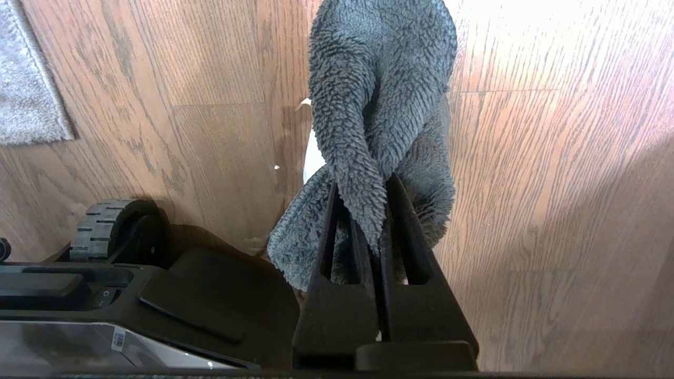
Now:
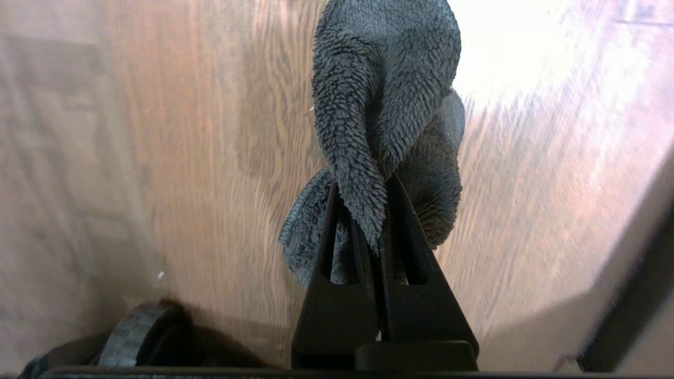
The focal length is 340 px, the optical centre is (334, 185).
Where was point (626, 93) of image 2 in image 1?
out of view
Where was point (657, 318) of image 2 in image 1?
out of view
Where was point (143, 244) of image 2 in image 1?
[259, 130]
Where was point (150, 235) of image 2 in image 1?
[268, 117]
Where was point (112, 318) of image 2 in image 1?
[217, 237]
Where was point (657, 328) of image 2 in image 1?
out of view
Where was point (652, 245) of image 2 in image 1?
out of view
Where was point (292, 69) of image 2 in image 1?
out of view
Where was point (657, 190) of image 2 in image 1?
out of view
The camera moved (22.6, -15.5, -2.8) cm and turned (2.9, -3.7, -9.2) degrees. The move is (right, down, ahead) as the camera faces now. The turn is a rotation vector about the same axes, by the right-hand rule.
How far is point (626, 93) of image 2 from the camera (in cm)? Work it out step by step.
In image 1: out of view, so can't triangulate
Depth by eye ~ 33.0 cm
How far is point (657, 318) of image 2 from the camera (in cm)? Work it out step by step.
In image 1: out of view, so can't triangulate
Depth by eye ~ 35.1 cm
